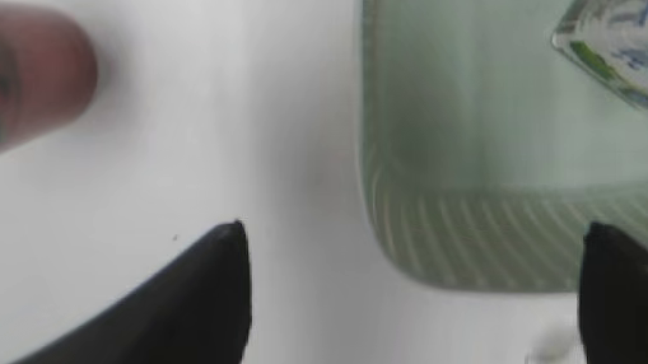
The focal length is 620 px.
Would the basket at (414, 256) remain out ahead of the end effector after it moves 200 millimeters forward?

No

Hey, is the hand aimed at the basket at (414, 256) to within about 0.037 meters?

No

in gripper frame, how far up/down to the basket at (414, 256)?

Down 86 millimeters

